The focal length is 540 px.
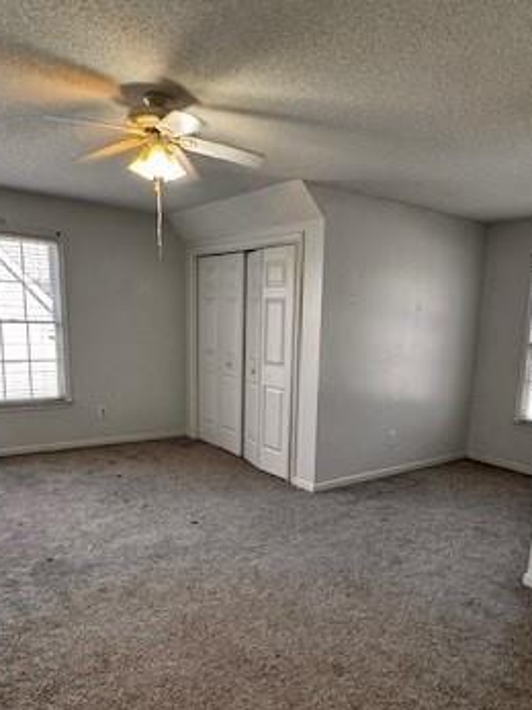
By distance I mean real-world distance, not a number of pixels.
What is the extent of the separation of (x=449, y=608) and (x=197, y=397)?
406cm

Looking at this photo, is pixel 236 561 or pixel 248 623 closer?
pixel 248 623

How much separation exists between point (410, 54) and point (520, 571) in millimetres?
2763

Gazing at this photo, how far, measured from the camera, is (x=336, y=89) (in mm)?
2605

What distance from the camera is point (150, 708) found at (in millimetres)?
1900

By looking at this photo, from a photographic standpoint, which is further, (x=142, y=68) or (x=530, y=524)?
(x=530, y=524)

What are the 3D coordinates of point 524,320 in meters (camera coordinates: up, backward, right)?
(0.30, -5.22, 2.55)

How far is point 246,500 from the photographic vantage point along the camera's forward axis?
13.8 ft

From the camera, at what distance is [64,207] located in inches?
216

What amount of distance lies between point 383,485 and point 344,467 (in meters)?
0.40

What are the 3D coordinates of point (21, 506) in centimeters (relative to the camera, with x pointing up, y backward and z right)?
(-115, -399, -179)

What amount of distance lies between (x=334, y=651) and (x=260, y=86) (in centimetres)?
257

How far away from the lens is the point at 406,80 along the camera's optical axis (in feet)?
8.09

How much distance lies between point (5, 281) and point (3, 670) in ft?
12.9

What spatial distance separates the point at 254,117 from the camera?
3.03 m

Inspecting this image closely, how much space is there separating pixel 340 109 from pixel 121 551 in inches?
108

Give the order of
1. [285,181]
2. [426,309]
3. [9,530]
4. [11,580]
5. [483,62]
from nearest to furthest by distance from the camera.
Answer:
[483,62]
[11,580]
[9,530]
[285,181]
[426,309]

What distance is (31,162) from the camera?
4.20 m

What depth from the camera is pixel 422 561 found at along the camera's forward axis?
125 inches

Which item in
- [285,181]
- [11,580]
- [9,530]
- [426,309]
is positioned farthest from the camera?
[426,309]

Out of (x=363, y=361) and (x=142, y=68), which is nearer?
(x=142, y=68)

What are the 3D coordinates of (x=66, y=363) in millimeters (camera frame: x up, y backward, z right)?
(-139, -5581, -1971)

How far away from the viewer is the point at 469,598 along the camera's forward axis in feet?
8.94
